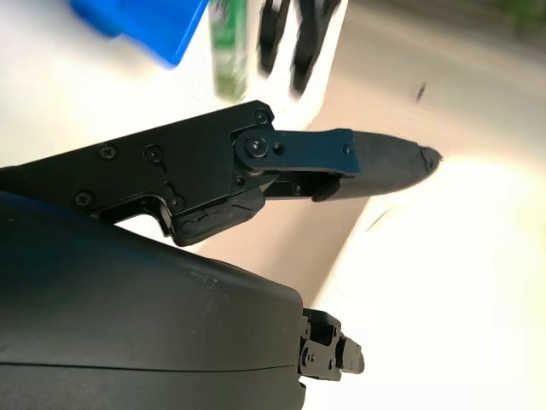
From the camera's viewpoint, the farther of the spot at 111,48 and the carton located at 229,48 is the carton located at 229,48.
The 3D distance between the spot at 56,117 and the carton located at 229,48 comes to 205 millimeters.
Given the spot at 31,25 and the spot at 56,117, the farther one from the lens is the spot at 56,117.
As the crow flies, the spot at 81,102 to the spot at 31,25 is 65 millimeters.
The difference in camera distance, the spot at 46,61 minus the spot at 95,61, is -35 millimeters.
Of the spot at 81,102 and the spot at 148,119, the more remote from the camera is the spot at 148,119.
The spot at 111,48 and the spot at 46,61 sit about 58 millimeters from each other.
